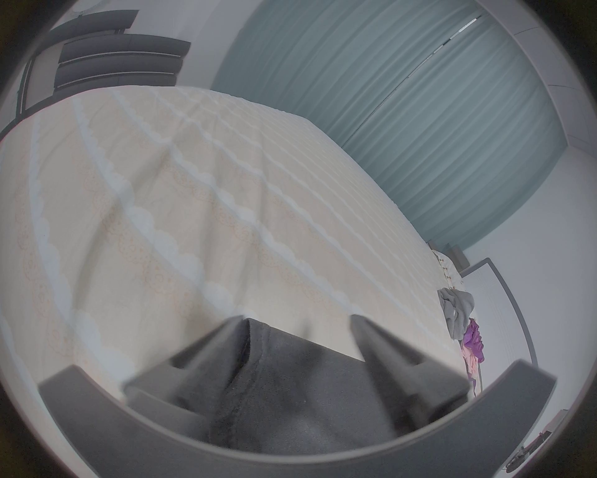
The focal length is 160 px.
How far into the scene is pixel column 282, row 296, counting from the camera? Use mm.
133
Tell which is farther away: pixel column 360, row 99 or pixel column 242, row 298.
pixel column 360, row 99
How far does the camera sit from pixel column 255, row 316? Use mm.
109
